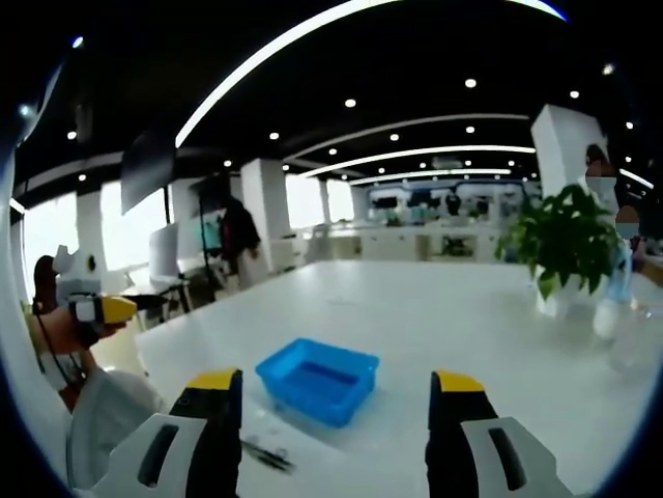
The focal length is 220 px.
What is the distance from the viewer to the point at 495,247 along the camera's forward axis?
196.6 cm

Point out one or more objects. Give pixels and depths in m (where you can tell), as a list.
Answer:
- tweezers (267, 455)
- container (316, 378): 0.351 m

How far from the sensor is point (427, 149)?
3.872m

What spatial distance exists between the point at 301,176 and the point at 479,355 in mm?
5054

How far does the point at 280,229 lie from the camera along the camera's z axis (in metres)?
4.055

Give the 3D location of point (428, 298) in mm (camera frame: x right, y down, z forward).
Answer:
(296, 102, 640)

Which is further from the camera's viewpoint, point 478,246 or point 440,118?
point 440,118

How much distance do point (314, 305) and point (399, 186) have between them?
4839 millimetres

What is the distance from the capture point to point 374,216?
5.103 metres

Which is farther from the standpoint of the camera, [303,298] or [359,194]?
[359,194]

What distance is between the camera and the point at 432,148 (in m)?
3.810

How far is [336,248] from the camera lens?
11.777ft

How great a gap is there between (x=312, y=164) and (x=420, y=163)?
8.240 ft

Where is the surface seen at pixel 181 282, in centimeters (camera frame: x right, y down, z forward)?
(-60.1, 6.7, 71.4)

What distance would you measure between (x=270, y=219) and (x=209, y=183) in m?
2.241

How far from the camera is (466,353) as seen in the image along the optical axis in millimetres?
347

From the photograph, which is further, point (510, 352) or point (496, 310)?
point (496, 310)

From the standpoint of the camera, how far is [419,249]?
2.664m
